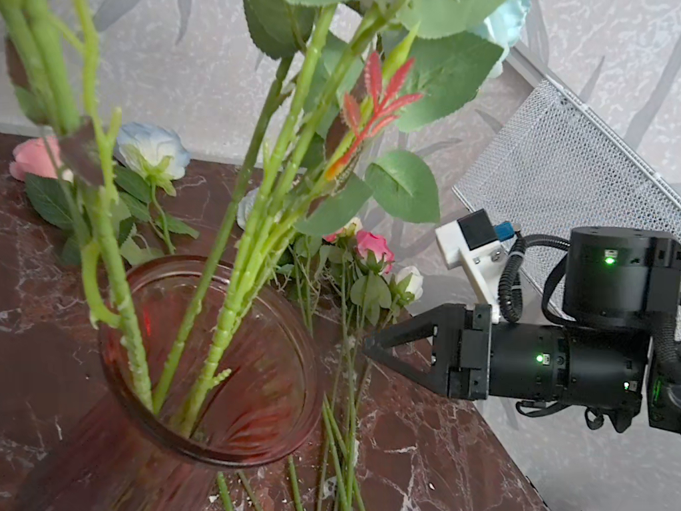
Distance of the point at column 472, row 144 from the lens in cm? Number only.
76.2
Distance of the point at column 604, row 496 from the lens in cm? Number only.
64.2
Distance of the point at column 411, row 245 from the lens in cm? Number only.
83.3
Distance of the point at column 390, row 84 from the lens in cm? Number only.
16.8
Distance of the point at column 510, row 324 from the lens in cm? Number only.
33.7
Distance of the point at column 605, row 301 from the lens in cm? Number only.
29.2
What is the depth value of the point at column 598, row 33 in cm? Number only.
64.5
